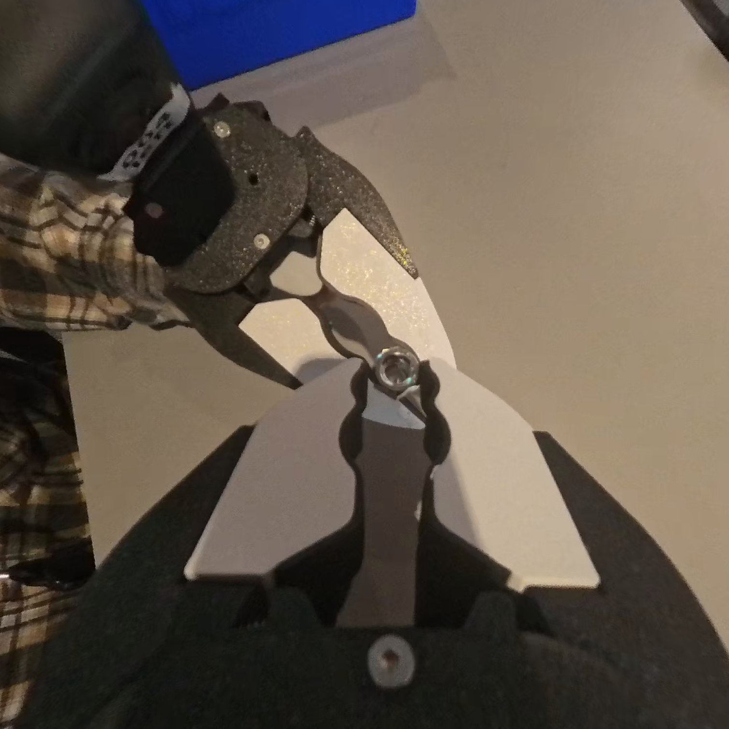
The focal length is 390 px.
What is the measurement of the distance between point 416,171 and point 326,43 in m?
0.163

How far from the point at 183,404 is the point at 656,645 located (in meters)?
0.294

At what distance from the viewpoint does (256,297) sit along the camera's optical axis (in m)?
0.175

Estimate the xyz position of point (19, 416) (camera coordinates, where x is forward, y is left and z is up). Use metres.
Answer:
(0.344, 0.282, -0.045)

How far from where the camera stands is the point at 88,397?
0.301m

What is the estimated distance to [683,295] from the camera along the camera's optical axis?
26.4 cm

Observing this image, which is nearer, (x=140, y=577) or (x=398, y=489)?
(x=140, y=577)

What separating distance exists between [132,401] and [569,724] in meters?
0.318

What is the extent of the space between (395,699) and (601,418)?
255mm

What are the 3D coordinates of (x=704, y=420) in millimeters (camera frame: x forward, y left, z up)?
(236, -223, -37)

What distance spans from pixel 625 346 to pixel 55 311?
407 millimetres

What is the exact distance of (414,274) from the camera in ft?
0.542

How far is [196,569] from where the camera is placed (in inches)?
2.48

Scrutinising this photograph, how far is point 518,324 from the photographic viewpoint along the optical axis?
0.274 m

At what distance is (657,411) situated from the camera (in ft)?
0.792

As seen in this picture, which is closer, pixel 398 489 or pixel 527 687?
pixel 527 687

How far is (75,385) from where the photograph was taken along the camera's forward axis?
12.02 inches

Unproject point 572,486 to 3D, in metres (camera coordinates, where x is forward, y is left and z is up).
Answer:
(0.075, -0.043, -0.025)

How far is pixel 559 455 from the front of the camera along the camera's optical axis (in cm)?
8.3

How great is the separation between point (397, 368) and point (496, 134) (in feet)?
0.937
